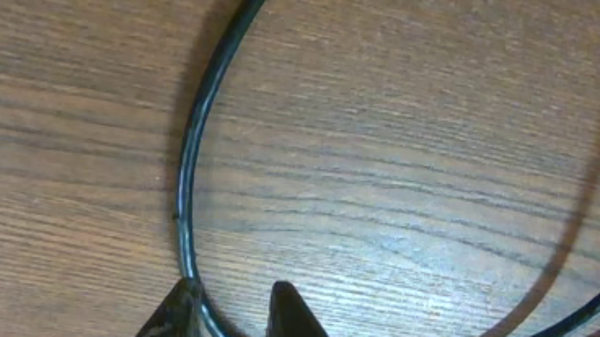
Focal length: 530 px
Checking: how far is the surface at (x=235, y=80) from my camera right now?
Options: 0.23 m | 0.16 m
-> 0.16 m
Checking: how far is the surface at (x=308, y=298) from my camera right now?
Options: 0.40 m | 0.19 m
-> 0.19 m
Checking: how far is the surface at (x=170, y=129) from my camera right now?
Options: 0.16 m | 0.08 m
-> 0.16 m
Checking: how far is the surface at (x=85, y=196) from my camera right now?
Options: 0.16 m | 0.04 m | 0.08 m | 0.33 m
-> 0.16 m
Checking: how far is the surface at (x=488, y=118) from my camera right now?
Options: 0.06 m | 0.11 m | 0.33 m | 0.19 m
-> 0.19 m
